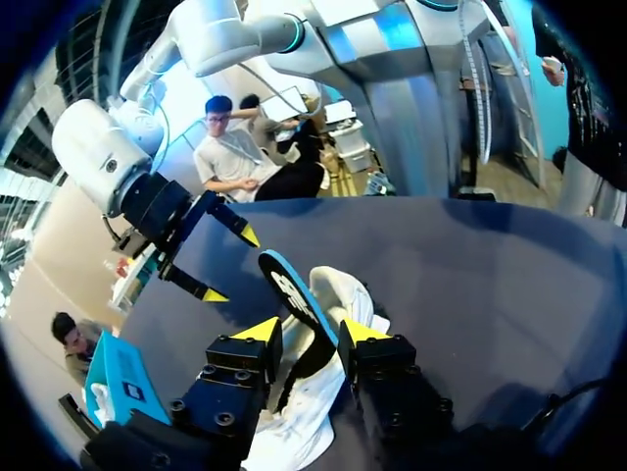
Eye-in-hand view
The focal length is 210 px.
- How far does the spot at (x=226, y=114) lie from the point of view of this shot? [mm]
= 1094
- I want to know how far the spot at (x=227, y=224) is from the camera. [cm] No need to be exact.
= 27
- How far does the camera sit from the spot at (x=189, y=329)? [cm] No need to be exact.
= 39
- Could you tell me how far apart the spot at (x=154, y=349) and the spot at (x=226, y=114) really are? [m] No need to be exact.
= 1.33
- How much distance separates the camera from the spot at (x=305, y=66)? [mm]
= 407
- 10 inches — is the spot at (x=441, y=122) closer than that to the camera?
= No
